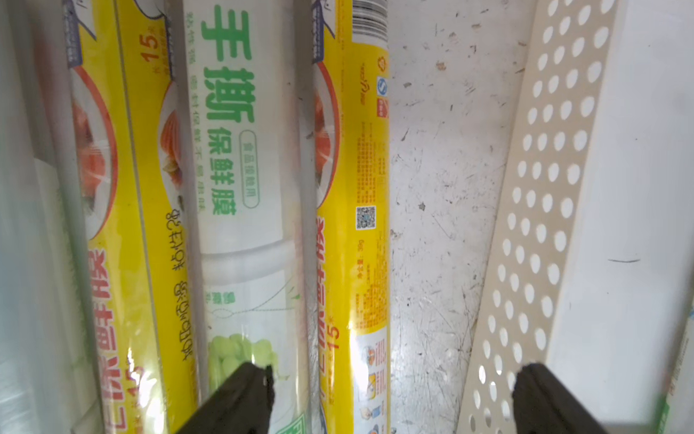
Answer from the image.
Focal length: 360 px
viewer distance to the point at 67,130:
19.6cm
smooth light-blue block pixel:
no smooth light-blue block in this image
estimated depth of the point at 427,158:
21.3cm
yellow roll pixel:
353,136
